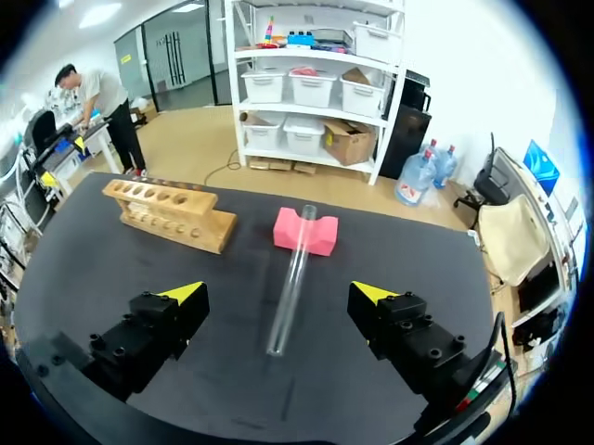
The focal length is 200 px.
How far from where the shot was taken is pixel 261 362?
0.566 ft

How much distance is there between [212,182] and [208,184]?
3.8 centimetres

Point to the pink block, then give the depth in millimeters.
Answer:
(323, 236), 243 millimeters

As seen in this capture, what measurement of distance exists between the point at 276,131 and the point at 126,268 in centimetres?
140.1

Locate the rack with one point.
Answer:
(169,213)

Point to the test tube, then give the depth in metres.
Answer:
[290, 277], 0.246 metres

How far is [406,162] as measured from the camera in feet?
4.248

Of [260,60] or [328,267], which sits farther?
[260,60]

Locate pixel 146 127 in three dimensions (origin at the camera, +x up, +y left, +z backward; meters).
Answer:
(1.632, 2.539, -2.670)

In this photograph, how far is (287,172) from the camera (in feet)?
5.337

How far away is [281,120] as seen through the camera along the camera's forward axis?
57.76 inches

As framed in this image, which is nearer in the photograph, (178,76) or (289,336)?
(289,336)

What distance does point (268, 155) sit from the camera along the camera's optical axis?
5.110ft

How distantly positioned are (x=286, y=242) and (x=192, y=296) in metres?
0.189

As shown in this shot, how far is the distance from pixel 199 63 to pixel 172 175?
8.049 feet

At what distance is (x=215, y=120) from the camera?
2482 millimetres

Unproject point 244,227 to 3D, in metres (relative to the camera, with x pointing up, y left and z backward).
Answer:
(-0.018, 0.061, -0.299)

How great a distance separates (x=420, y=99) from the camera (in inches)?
42.90

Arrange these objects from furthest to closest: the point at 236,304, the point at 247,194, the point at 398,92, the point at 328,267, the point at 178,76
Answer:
1. the point at 178,76
2. the point at 398,92
3. the point at 247,194
4. the point at 328,267
5. the point at 236,304

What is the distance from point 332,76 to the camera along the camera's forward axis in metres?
1.075
